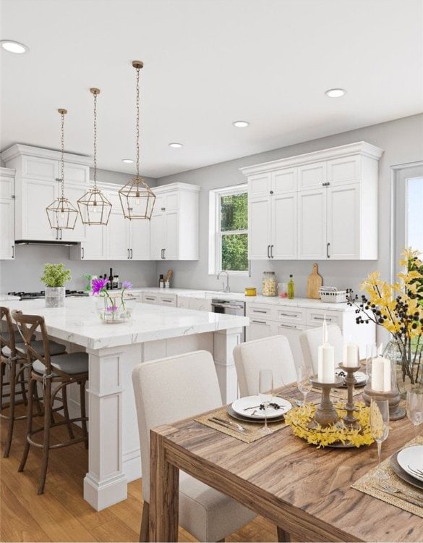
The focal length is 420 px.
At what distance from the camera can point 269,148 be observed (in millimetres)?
5219

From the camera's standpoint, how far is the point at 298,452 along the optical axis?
127 centimetres

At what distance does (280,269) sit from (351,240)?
49.5 inches

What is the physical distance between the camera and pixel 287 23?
2541 millimetres

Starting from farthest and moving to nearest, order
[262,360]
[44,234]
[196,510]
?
1. [44,234]
2. [262,360]
3. [196,510]

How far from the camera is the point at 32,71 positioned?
318cm

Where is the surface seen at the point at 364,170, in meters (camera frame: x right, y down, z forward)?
(1.52, -1.00, 4.17)

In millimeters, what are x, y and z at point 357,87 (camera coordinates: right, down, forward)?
(1195, -1500, 3434)

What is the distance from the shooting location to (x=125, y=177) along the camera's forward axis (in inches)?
264

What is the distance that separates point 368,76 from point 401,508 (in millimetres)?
3132

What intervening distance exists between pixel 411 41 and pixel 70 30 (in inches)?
86.2

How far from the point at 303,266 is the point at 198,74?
2629mm

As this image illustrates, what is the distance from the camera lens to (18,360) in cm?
305

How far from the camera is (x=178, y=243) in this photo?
6172mm

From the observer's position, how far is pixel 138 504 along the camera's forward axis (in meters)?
2.34

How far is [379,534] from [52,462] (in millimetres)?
2514

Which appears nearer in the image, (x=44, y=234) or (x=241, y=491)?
(x=241, y=491)

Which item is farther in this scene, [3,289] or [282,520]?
[3,289]

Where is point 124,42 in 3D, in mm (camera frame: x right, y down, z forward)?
(-572, -1508, 2766)

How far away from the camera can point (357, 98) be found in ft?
11.9

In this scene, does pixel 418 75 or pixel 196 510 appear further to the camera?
pixel 418 75

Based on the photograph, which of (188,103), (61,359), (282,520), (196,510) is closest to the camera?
(282,520)

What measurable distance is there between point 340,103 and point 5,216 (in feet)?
13.2
